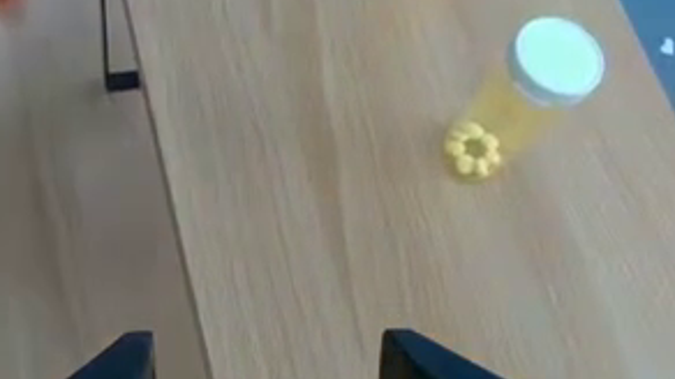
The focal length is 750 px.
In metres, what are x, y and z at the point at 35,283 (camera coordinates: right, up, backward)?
(-0.154, -0.048, -0.364)

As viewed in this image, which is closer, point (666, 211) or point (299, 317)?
point (299, 317)

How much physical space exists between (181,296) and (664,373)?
0.725 ft

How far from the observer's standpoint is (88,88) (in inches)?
16.43

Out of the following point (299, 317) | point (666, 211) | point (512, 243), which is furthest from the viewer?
point (666, 211)

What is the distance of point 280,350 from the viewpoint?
234 mm

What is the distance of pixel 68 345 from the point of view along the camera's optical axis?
35.6 cm

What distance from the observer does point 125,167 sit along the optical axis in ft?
1.323

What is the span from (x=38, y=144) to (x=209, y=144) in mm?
183

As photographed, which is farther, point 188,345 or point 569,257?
point 188,345

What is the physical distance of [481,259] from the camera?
0.876ft

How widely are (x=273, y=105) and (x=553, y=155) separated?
104 mm

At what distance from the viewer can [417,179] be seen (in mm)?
273

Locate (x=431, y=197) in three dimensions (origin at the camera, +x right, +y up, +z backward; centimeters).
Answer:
(3.1, -0.3, -27.2)

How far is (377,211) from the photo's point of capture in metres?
0.264

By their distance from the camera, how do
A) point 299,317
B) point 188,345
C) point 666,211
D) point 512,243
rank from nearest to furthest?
point 299,317 → point 512,243 → point 666,211 → point 188,345

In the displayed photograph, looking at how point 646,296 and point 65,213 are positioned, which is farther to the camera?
point 65,213

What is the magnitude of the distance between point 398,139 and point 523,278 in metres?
0.064

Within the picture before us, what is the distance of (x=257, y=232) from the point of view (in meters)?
0.249

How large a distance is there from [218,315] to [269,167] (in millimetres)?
56

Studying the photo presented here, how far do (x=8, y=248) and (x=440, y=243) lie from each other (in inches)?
9.00

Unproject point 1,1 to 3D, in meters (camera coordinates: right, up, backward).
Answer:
(-0.199, 0.113, -0.426)

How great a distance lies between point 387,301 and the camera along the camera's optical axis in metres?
0.251
